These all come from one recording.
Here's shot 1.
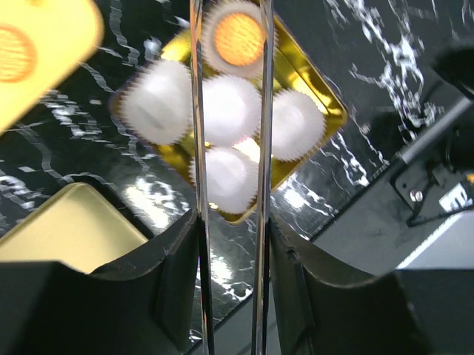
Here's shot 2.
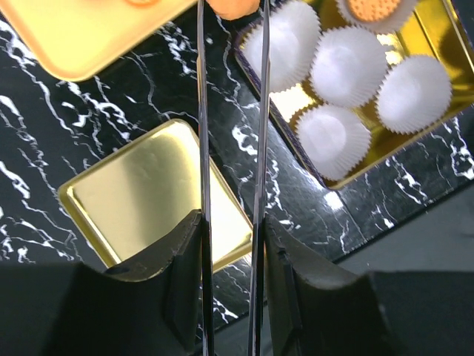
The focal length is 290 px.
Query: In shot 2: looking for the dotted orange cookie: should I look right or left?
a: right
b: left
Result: a
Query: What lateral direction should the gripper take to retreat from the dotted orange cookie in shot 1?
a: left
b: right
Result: b
